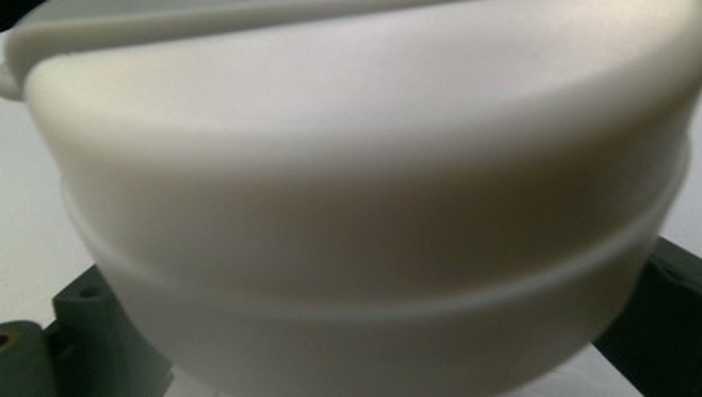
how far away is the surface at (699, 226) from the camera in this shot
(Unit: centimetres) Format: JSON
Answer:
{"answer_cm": 17.7}
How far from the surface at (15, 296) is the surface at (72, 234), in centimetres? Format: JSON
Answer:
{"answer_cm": 3.7}
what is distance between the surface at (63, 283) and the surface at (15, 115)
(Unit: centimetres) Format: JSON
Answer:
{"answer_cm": 21.3}
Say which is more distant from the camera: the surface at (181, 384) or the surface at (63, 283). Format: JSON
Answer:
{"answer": "surface at (63, 283)"}
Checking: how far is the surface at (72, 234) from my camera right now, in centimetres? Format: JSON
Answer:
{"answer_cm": 19.7}
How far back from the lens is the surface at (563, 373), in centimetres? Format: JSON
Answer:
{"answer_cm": 13.1}
